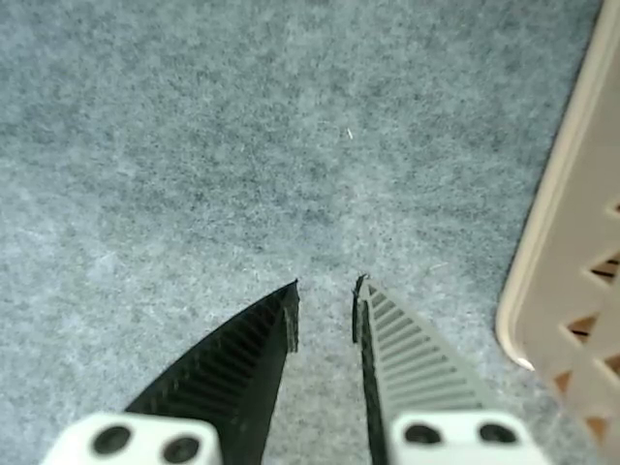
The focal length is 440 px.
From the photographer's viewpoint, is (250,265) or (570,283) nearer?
(570,283)

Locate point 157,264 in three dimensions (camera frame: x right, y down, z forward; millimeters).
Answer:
(-47, 10, 135)

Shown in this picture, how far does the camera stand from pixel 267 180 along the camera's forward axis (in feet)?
0.416

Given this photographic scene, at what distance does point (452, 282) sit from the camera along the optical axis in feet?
0.440

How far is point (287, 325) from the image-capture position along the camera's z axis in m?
0.117

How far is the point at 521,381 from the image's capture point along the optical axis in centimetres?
14.2

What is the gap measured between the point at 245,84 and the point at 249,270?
0.054 metres

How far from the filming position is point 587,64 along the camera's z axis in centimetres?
11.3

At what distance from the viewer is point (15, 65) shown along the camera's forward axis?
0.121 metres

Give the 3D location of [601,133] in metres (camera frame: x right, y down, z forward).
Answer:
(0.071, -0.024, 0.107)

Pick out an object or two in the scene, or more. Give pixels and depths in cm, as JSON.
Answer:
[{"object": "tall beige perforated plastic basket", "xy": [572, 252], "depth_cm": 10.9}, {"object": "bare grey felt cover", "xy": [243, 145], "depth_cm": 12.4}]

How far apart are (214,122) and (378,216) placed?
54 millimetres

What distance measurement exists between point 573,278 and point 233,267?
0.300 ft

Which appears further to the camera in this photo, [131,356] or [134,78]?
[131,356]

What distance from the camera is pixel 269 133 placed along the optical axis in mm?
123

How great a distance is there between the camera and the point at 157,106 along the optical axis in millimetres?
122

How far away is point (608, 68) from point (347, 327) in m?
0.100
